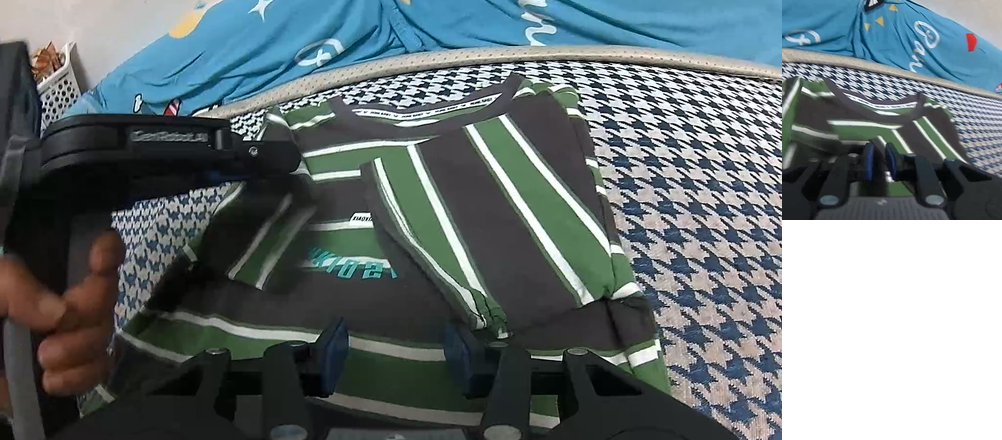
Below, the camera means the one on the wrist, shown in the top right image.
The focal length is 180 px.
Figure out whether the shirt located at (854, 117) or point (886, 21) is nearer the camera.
The shirt located at (854, 117)

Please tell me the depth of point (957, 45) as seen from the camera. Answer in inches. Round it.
18 inches

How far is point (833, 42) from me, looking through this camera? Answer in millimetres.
342 millimetres

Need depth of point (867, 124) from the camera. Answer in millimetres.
254 millimetres

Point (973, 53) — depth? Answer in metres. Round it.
0.50 metres

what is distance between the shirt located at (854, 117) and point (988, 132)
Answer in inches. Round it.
13 inches

